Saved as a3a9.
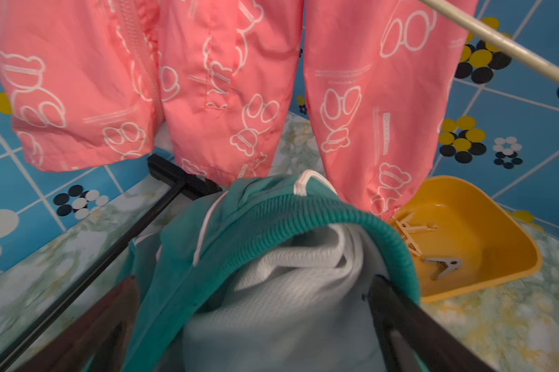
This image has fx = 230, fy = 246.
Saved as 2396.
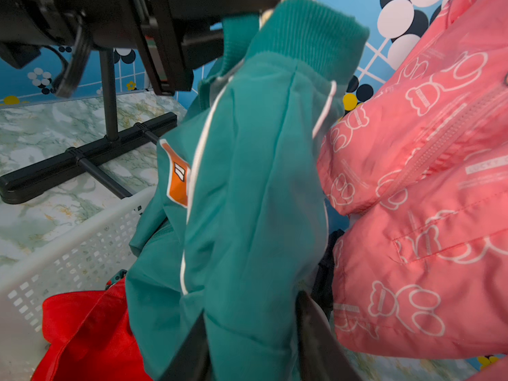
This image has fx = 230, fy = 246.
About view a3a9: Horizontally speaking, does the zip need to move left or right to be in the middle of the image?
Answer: Right.
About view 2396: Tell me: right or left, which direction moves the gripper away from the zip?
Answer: Left.
